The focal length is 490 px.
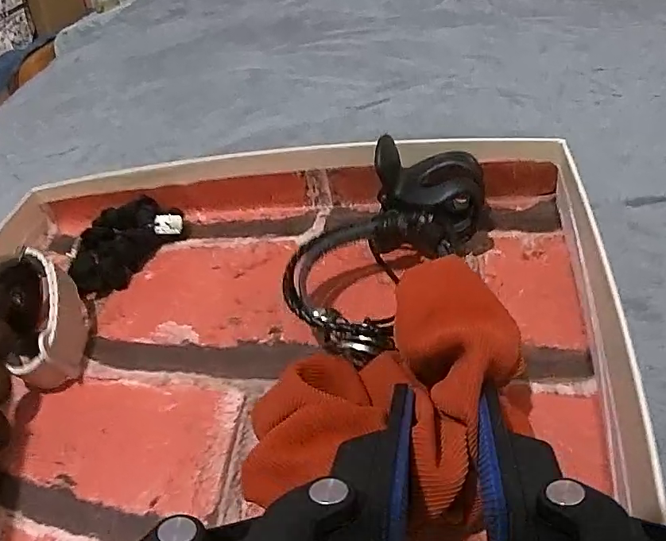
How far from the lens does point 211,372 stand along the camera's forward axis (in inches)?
7.47

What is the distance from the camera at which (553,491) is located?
6.7 centimetres

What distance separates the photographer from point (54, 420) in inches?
7.40

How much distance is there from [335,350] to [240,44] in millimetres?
460

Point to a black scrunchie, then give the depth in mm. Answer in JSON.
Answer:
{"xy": [121, 245], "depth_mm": 246}

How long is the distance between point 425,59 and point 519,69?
0.079 meters

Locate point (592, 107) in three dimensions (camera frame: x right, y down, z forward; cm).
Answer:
(17.1, -11.3, 28.7)

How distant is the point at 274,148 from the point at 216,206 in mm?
69

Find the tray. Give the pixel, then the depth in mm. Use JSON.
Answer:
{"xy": [605, 289], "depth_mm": 140}

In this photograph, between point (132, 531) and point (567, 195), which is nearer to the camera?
point (132, 531)

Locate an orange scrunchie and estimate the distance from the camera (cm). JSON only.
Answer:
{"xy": [431, 361], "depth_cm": 11.3}

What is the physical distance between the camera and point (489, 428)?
0.291 feet

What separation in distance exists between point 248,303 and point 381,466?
0.141 meters

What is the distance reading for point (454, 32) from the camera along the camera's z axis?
427 mm

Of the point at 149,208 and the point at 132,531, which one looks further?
the point at 149,208

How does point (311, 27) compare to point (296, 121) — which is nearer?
point (296, 121)

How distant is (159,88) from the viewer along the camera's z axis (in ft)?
1.557

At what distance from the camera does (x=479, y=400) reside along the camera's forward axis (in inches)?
3.95

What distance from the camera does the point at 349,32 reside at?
1.558ft

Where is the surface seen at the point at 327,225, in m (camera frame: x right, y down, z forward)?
(-0.003, -0.022, 0.241)
